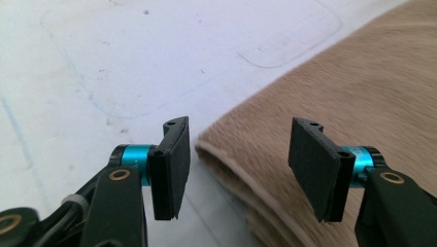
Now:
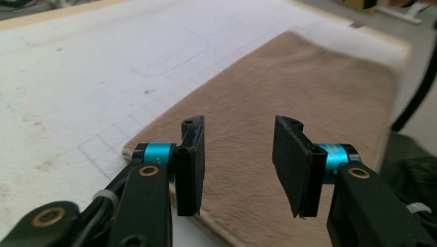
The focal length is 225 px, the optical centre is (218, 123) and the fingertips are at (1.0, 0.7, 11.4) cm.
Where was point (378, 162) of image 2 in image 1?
out of view
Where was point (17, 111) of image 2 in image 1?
[99, 107]
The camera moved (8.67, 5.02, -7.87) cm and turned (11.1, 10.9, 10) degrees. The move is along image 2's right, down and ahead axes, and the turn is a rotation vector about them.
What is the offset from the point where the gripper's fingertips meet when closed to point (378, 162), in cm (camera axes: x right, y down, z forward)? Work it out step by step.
In image 1: out of view, so can't triangulate
Depth ≈ 25.4 cm
Right of the camera ≈ 18.3 cm
Down from the camera ≈ 4.4 cm
From the fingertips = (right, down, depth) - fingertips = (18.3, 4.4, 25.4) - (1.0, 0.7, 11.4) = (17.3, 3.7, 14.0) cm
Would closing now pinch that exact spot? no
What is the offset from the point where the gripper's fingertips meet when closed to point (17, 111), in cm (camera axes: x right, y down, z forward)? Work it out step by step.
In image 1: (99, 107)
Lens distortion: small
Corrected for the turn = (99, 107) rotated by (-11.1, -10.9, -10) degrees = (38, 180)
Shift in y = 180 - 111 = 69 px
Pixels from centre = 180 - 123 = 57 px
Depth = (focal length × move down - pixels from centre × move ahead) / shift = (225 × 5.02 - 57 × (-7.87)) / 69 = (1129.5 - (-448.59)) / 69 = 1578.09 / 69 = 22.9 cm
Right of the camera ≈ -20.8 cm
Down from the camera ≈ -1.2 cm
From the fingertips = (right, down, depth) - fingertips = (-20.8, -1.2, 22.9) - (1.0, 0.7, 11.4) = (-21.8, -1.9, 11.5) cm
Would closing now pinch that exact spot? no
